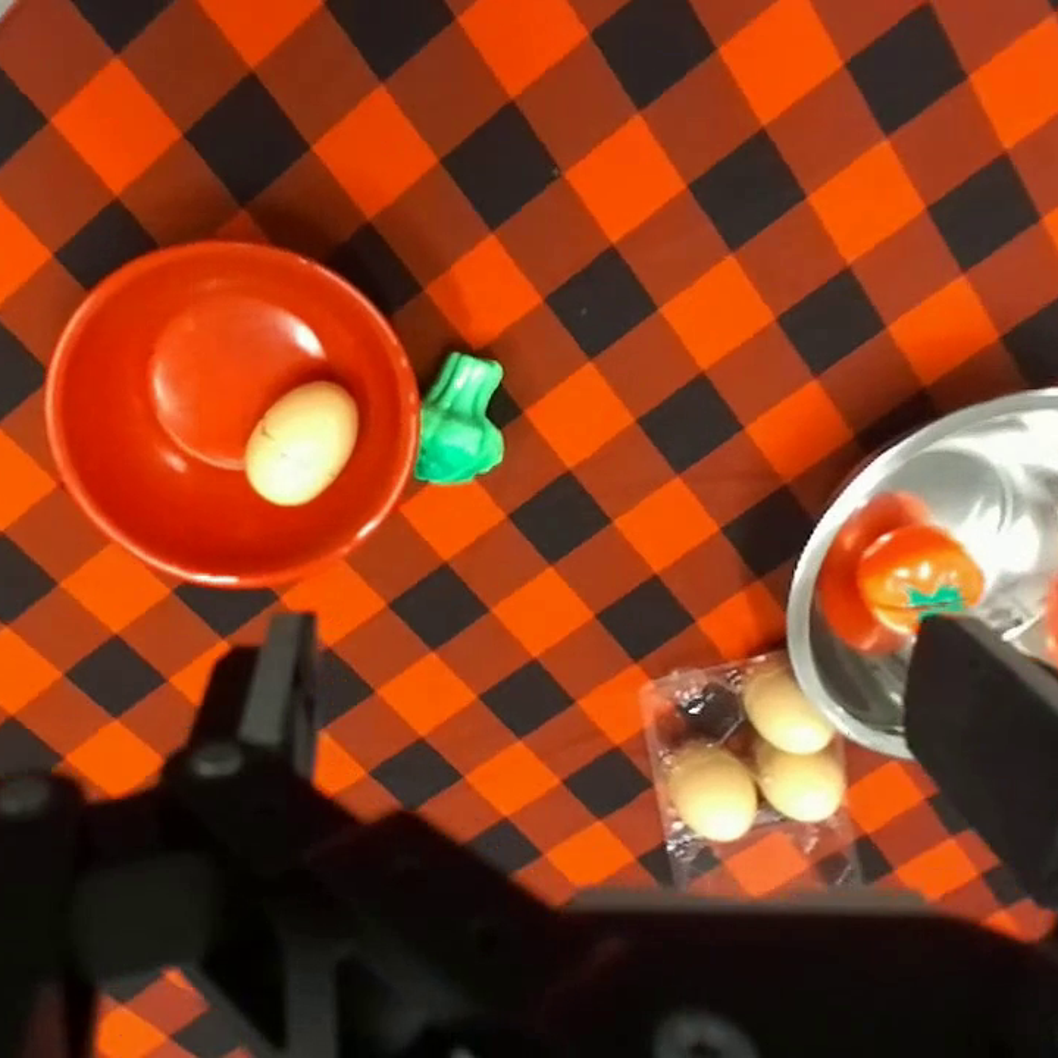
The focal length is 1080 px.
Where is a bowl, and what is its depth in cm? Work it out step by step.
Position in the image: (109, 425)
Opposite edges: (101, 282), (360, 542)
Size in pixels = sqrt((360 - 101)^2 + (542 - 282)^2) = 367 px
Physical size: about 16.1 cm
Depth = focal length * physical size / size in pixels = 1080 * 16.1 / 367 = 47.4 cm
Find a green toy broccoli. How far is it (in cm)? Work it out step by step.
Position in the image: (460, 425)
Opposite edges: (455, 484), (471, 354)
Size in pixels = sqrt((471 - 455)^2 + (484 - 354)^2) = 131 px
Physical size: about 6.1 cm
Depth = focal length * physical size / size in pixels = 1080 * 6.1 / 131 = 50.3 cm
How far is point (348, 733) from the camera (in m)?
0.62
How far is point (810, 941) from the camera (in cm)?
9.3
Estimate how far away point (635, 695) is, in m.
0.61
